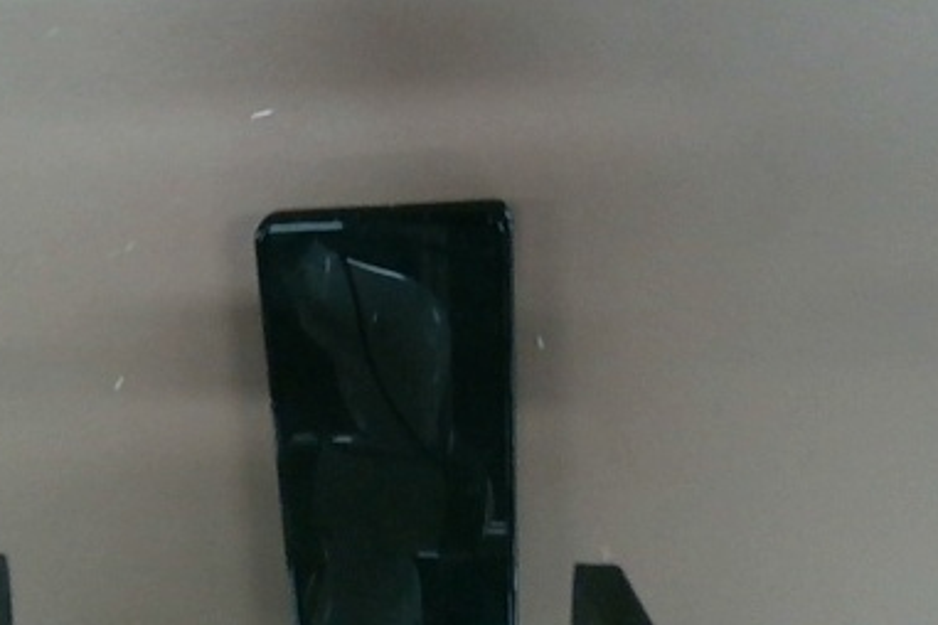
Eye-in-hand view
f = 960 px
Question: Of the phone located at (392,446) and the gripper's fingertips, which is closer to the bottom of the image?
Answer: the gripper's fingertips

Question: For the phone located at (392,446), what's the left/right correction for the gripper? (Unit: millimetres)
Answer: right 21 millimetres

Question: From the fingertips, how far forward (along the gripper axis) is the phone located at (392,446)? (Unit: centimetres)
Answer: approximately 11.7 centimetres

